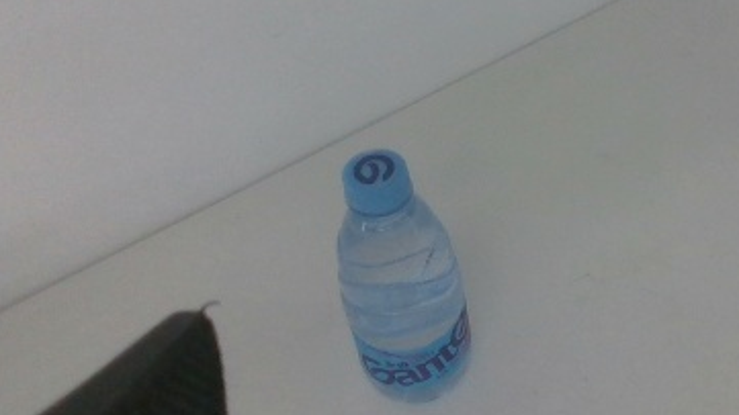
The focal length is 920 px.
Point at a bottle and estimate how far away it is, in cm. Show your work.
Location: (400, 274)
Edges: (339, 285), (456, 266)
Span in the image = √((456 - 339)² + (285 - 266)²) = 119 px
Physical span ≈ 6.1 cm
Depth = focal length · physical span / span in the image = 920 · 6.1 / 119 = 47.2 cm
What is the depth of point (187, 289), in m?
0.611
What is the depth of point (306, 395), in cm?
54.5
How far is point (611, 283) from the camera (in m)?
0.580
